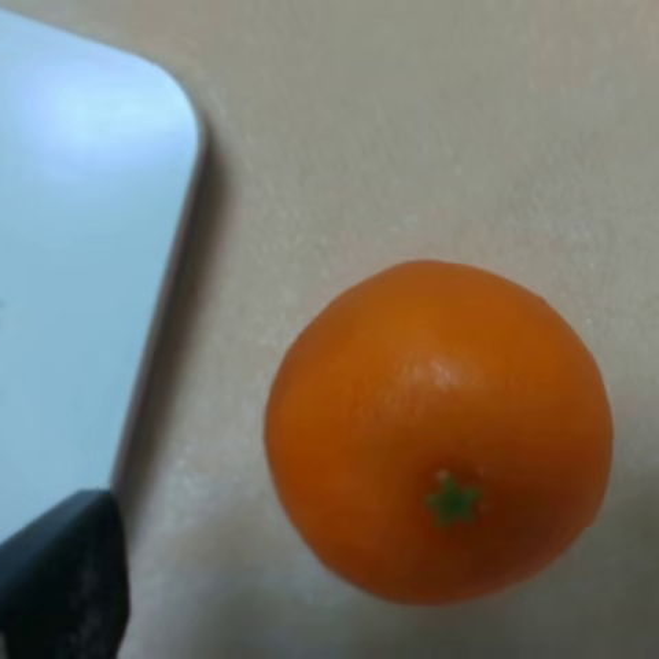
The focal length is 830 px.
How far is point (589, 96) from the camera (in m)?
0.194
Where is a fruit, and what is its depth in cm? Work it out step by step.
Location: (440, 424)
Opposite edges: (302, 536), (573, 332)
Apparent size = √((573 - 302)² + (536 - 332)²) = 339 px
Actual size ≈ 6.5 cm
Depth = focal length · actual size / apparent size = 830 · 6.5 / 339 = 15.9 cm
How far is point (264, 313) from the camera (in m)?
0.201
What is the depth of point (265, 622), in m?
0.220
